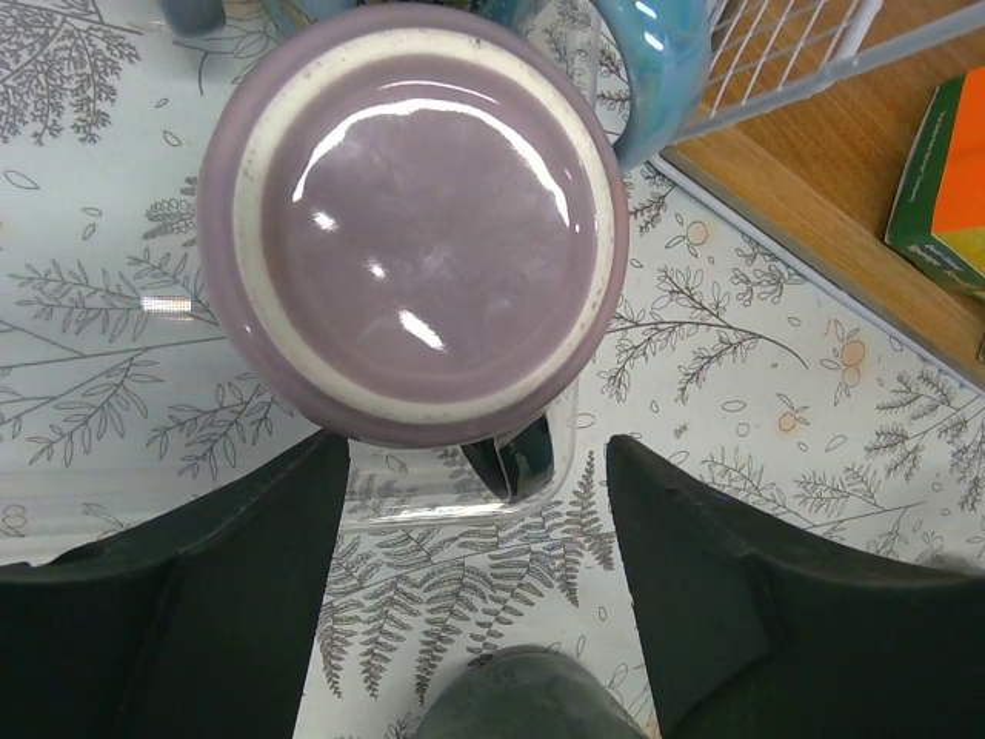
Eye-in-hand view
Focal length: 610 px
L/R of the blue printed mug seen at (662, 37) w.r.t. gripper:
right
viewer distance to the blue printed mug seen at (662, 37):
10.7 cm
